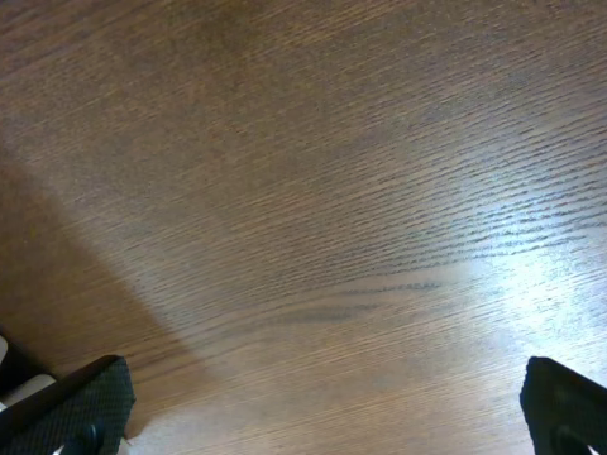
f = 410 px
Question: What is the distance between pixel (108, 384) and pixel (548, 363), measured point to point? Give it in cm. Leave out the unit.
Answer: 9.3

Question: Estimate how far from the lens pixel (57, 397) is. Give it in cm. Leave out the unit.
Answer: 7.4

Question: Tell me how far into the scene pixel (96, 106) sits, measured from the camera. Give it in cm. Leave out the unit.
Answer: 17.8

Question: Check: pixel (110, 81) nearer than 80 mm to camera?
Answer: Nope

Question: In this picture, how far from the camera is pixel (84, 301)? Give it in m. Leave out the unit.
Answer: 0.227

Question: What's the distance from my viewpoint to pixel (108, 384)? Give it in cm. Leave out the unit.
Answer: 8.8

